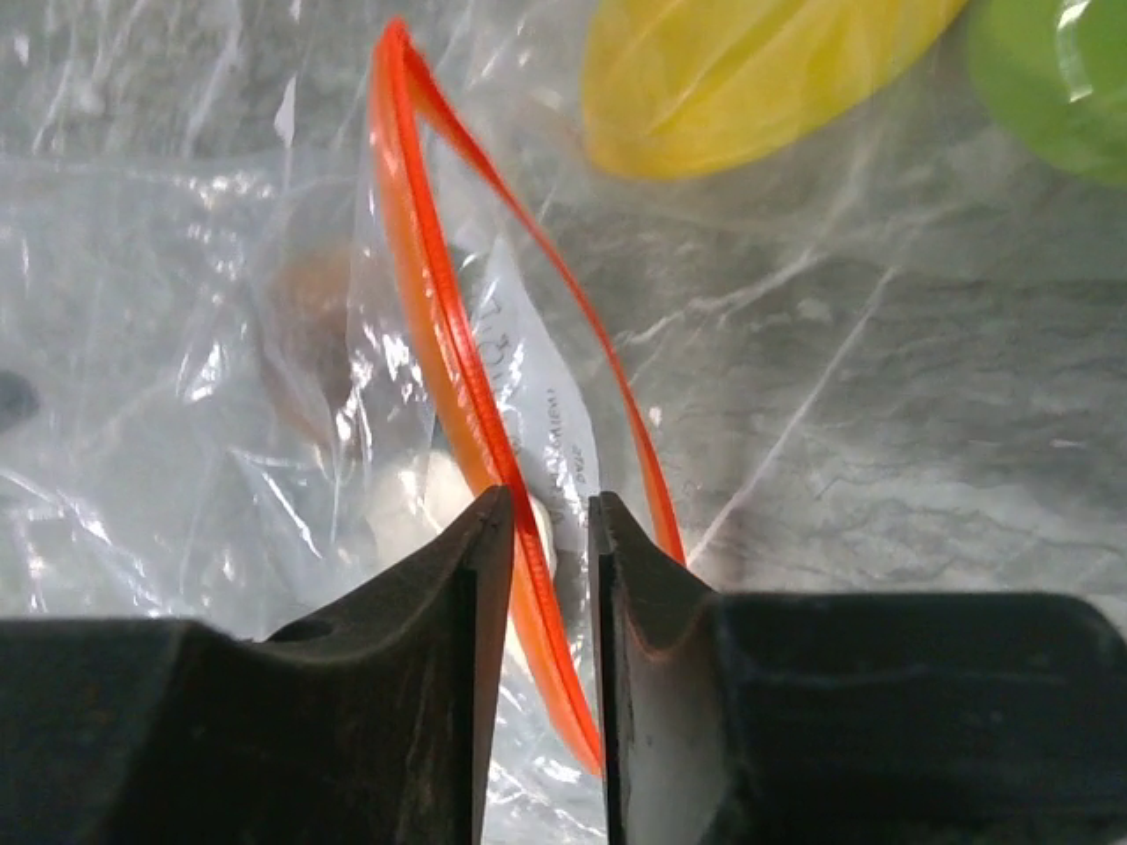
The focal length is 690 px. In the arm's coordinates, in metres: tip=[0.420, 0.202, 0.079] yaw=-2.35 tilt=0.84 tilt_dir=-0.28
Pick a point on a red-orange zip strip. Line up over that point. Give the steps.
Red-orange zip strip: pixel (455, 351)
Where the gripper would land: (672, 441)
Gap right in the picture ≈ -0.025 m
Gap up in the picture ≈ 0.030 m
Picture right, in the arm's axes = (cos(yaw), sin(yaw)) = (cos(-2.35), sin(-2.35)) = (-0.703, -0.711)
Picture up, in the arm's axes = (-sin(yaw), cos(yaw)) = (0.711, -0.703)
Move = gap right × picture right + gap up × picture up = -0.025 × (-0.703, -0.711) + 0.030 × (0.711, -0.703) = (0.039, -0.003) m
New position = tip + move = (0.420, 0.202) + (0.039, -0.003) = (0.459, 0.199) m
Distance to move = √(0.039² + (-0.003)²) = 0.039 m
Lined up before the move (within 0.02 m)? 0.039 ≥ 0.02, so no
